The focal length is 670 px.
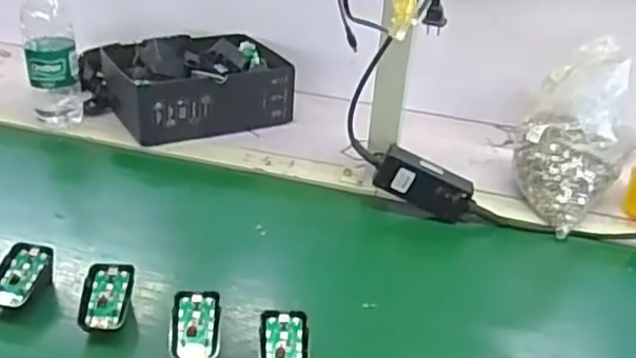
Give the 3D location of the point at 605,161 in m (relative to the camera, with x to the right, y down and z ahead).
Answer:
(0.360, -0.022, 0.833)

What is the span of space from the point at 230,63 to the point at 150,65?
123mm

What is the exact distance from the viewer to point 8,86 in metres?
1.103

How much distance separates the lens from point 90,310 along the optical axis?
0.612 metres

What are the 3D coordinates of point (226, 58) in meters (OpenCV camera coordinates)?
(-0.140, -0.185, 1.026)

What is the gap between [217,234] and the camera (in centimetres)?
89.1

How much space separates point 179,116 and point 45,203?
0.212 meters

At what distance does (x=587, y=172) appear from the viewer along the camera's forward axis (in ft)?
2.716

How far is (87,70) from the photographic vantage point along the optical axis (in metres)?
1.099

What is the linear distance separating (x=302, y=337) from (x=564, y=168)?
42.3cm

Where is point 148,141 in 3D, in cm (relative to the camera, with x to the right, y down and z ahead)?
(-23.4, -5.2, 92.2)

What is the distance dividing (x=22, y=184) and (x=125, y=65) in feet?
0.735

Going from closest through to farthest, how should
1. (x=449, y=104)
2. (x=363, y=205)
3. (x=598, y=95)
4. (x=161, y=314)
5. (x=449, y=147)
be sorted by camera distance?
(x=161, y=314) < (x=598, y=95) < (x=363, y=205) < (x=449, y=147) < (x=449, y=104)

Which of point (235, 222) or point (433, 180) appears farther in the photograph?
point (235, 222)

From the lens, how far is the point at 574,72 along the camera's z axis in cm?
94.0

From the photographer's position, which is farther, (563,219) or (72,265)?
(563,219)

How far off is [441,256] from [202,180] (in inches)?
14.07

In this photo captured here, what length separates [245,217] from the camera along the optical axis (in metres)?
0.917

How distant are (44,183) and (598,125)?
0.708m

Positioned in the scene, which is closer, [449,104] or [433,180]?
[433,180]

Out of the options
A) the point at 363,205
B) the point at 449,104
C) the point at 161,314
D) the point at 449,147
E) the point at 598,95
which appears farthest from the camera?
the point at 449,104

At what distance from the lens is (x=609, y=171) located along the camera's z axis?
833 mm

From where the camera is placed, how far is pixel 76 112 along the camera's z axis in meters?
0.973
